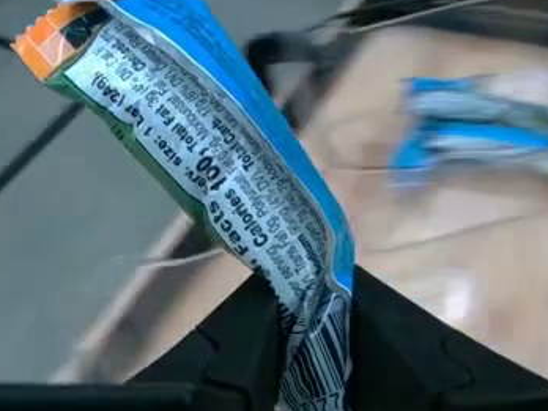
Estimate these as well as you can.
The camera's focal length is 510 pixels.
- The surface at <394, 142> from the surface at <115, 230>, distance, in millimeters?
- 1273 mm.
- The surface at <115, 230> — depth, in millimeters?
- 1566 mm.
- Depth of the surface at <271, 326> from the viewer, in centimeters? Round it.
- 8 cm.
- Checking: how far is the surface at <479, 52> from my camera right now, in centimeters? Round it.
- 50 cm.
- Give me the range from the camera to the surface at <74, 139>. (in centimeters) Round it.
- 187 cm.
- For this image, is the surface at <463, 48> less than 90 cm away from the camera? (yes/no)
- Yes.
